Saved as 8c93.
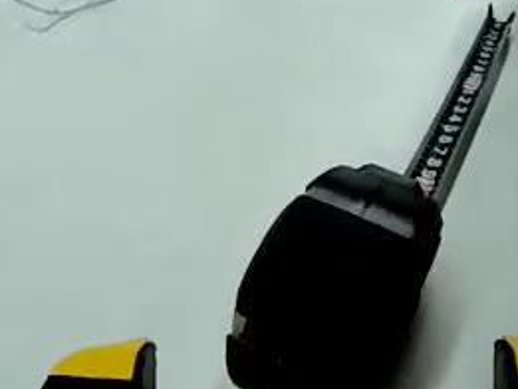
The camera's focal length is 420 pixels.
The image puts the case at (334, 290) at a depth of 3.8 inches.
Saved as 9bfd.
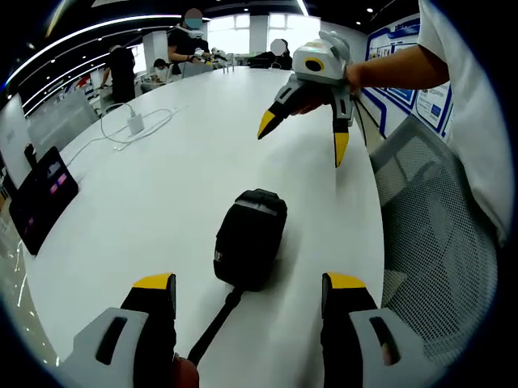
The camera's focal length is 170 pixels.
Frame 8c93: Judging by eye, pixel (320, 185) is 4.5 inches from the camera.
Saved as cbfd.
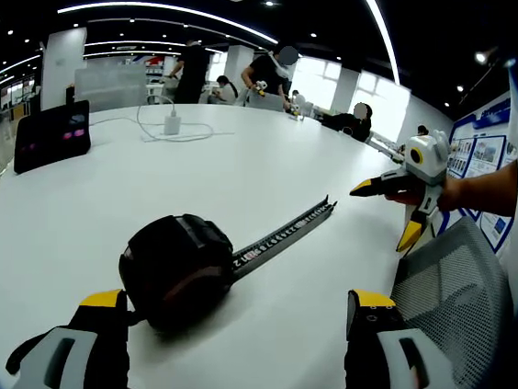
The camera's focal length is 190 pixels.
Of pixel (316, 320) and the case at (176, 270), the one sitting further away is pixel (316, 320).
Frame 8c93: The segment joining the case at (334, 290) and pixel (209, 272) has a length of 4.4 inches.
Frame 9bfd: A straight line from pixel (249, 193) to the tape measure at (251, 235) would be 1.6 inches long.
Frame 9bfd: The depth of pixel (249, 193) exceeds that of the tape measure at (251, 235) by 1.1 inches.
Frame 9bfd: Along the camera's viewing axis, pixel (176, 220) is 8.5 inches out.
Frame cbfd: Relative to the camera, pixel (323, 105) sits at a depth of 209.5 inches.
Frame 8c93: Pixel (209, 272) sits 7.9 inches from the camera.
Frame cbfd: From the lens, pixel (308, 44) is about 163.2 inches away.
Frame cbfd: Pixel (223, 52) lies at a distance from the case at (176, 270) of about 294.5 inches.
